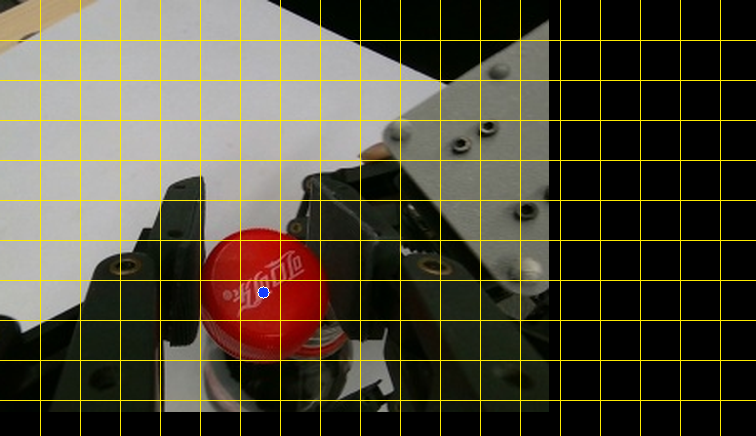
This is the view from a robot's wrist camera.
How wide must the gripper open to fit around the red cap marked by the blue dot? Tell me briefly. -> 0.031 m
